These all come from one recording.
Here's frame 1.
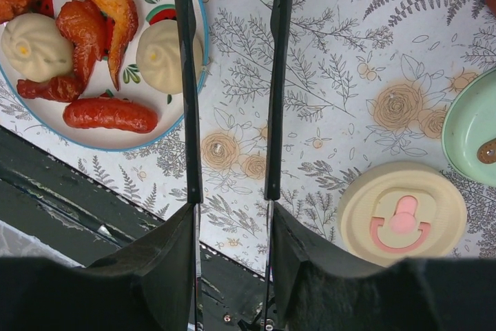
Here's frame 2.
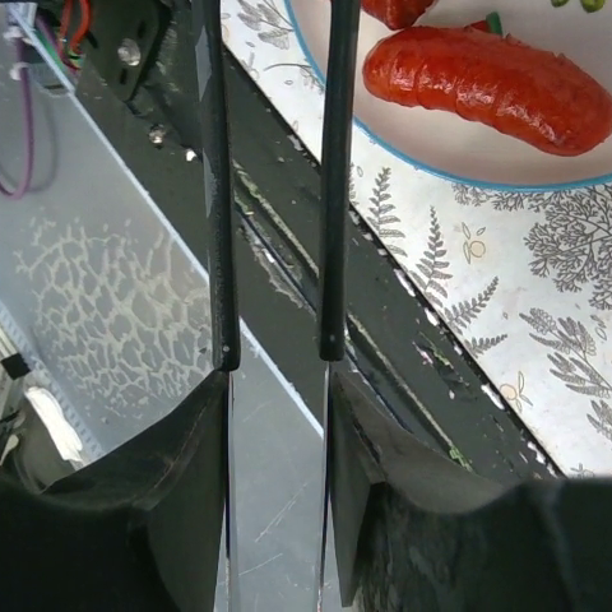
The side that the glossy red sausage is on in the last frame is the right.
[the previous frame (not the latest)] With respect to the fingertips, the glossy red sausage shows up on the left side of the frame.
